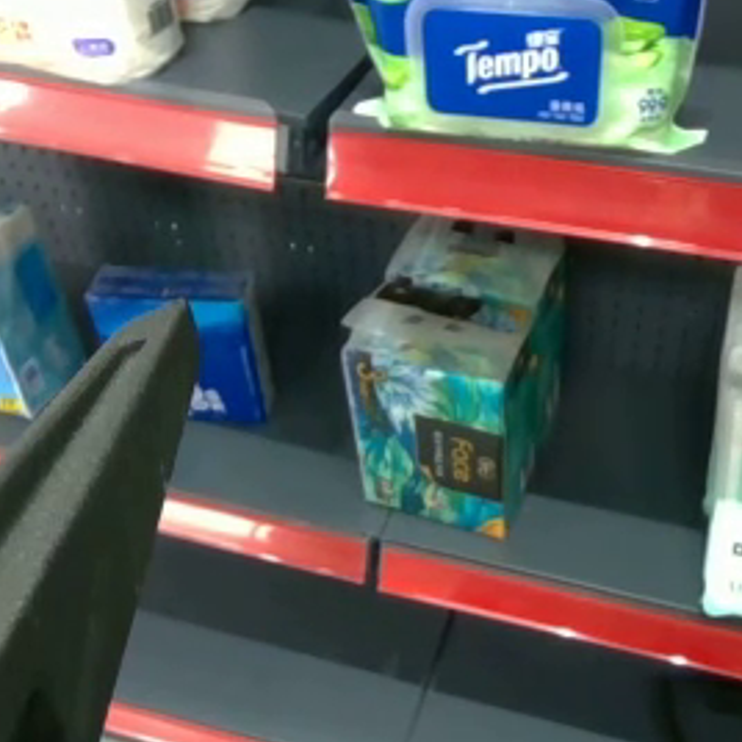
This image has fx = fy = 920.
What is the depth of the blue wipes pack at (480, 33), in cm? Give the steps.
Actual size ≈ 17.9 cm
Endpoints: (362, 28), (696, 43)
Apparent size = √((696 - 362)² + (43 - 28)²) = 334 px
Depth = focal length × actual size / apparent size = 920 × 17.9 / 334 = 49.3 cm
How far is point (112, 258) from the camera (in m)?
1.020
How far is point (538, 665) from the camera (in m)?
1.072
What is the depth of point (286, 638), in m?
1.077
